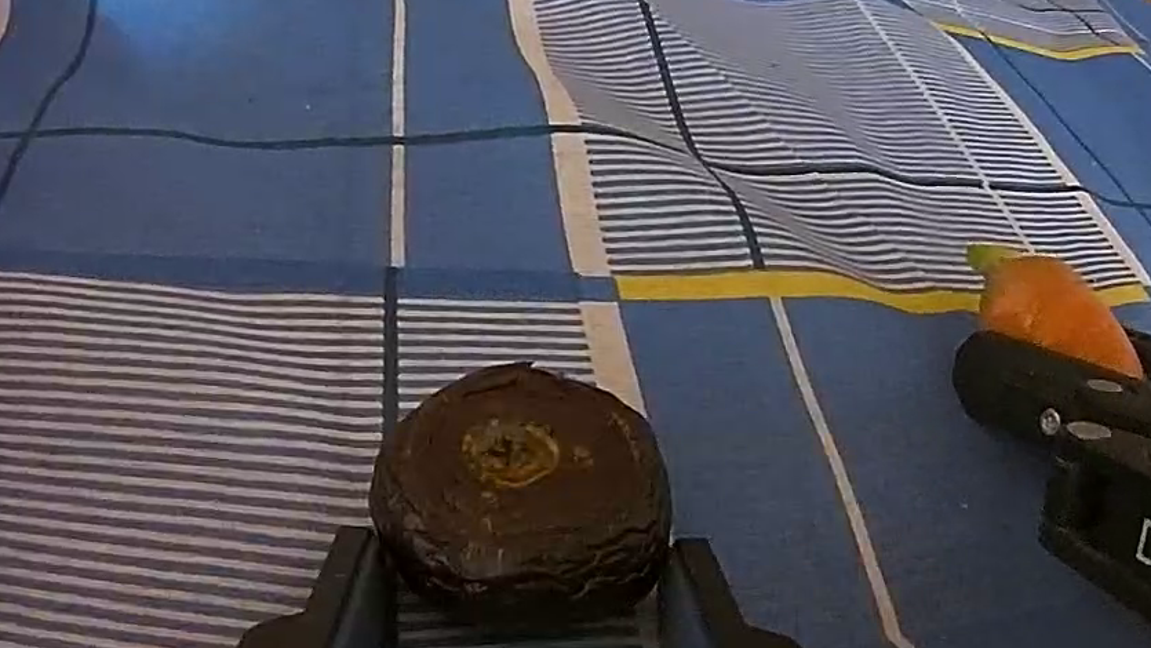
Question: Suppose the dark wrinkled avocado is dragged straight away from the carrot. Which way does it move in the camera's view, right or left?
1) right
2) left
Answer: 2

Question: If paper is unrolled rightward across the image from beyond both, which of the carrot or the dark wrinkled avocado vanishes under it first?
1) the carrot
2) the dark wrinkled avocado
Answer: 2

